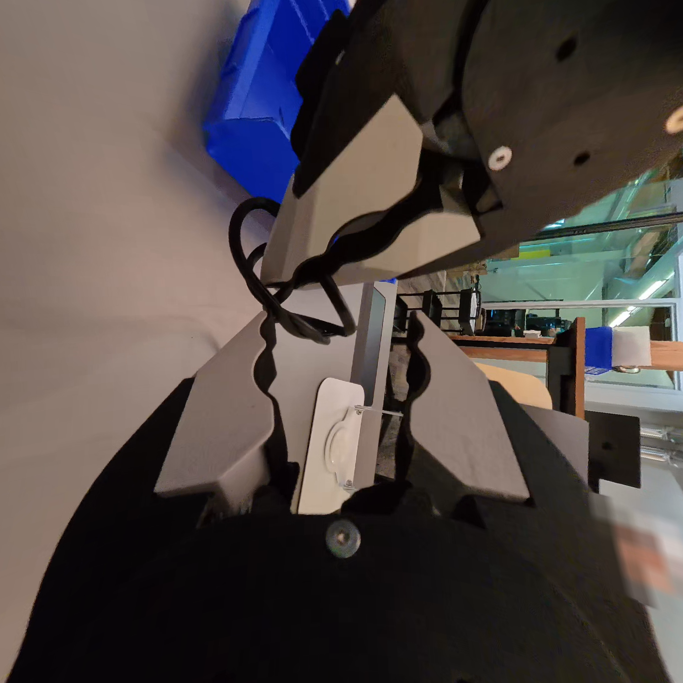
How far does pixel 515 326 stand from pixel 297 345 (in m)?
4.218

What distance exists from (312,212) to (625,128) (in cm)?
9.0

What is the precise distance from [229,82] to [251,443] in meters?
0.324

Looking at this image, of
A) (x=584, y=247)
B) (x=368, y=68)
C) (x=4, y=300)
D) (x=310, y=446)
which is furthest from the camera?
(x=584, y=247)

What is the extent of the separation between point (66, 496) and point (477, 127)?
0.309 m

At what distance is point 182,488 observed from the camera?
6.1 centimetres

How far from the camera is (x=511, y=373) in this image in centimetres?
45.8

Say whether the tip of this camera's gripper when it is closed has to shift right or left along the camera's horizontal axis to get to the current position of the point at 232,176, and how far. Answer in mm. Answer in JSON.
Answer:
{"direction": "left", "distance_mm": 119}

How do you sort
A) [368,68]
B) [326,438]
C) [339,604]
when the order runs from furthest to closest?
[326,438], [368,68], [339,604]

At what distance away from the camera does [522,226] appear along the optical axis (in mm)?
107

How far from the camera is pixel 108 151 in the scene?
21.7cm

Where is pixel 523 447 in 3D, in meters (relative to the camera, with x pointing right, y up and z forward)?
(0.044, -0.026, 0.070)

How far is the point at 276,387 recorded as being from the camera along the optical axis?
37.8 cm

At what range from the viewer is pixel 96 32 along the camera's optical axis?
20.9 centimetres

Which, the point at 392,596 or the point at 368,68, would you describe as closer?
the point at 392,596

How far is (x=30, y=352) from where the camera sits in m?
0.184

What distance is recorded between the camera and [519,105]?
7.1cm

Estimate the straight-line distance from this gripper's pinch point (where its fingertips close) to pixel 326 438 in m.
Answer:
0.372

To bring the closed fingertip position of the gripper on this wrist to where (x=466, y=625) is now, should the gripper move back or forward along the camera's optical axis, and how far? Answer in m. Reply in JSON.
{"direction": "back", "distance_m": 0.112}

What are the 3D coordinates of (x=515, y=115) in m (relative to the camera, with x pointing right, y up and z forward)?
(0.044, 0.058, 0.073)

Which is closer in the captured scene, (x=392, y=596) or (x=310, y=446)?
(x=392, y=596)

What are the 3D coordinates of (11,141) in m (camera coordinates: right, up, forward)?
(-0.202, 0.123, 0.175)

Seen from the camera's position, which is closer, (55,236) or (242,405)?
(242,405)

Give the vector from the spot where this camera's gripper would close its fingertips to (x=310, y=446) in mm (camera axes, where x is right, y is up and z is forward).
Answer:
(-48, -176, 288)

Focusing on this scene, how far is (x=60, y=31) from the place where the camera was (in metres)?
0.193

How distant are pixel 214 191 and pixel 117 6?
133 mm
